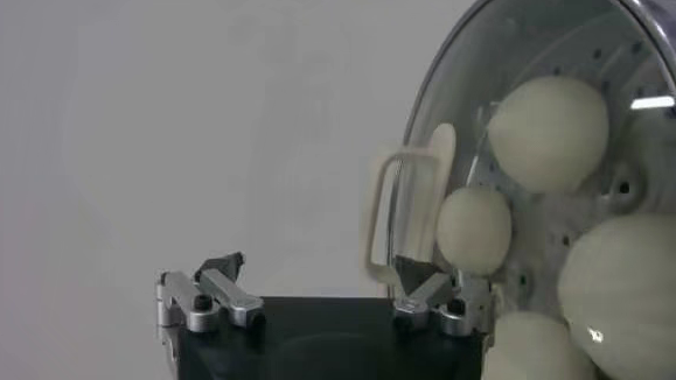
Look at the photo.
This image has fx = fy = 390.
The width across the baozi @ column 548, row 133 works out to 6.5 centimeters.
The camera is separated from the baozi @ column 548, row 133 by 22.3 centimeters.
